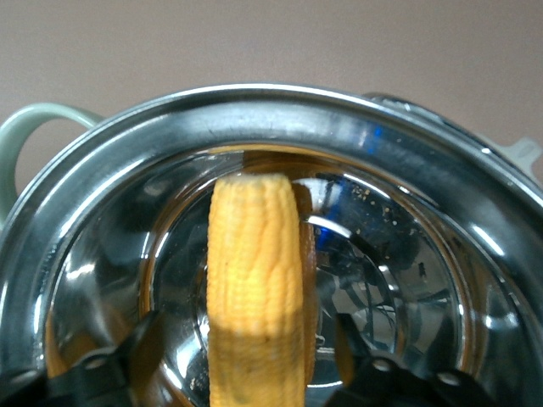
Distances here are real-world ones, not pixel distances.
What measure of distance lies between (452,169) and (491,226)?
0.077 ft

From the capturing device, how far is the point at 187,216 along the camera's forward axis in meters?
0.181

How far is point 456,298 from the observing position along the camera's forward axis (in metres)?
0.170

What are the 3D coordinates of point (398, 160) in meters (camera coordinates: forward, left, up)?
(0.108, -0.041, 0.015)

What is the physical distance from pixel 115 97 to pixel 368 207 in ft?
0.701

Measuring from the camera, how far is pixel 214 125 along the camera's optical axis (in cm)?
11.2

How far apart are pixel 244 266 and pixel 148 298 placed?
9.3 cm

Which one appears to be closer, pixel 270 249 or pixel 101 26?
pixel 270 249

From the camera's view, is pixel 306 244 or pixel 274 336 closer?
pixel 274 336

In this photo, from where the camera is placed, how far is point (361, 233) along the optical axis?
191 mm

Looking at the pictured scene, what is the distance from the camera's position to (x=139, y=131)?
4.47 inches

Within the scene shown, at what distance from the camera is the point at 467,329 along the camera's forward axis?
0.542ft

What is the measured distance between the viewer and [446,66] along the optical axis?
0.665 ft

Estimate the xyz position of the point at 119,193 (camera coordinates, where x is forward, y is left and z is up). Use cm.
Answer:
(13.6, 6.4, 0.5)

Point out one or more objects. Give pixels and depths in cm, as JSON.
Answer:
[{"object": "corn", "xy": [254, 378], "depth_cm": 13.5}]

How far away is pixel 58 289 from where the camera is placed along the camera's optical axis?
144 millimetres

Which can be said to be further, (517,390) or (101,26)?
(101,26)
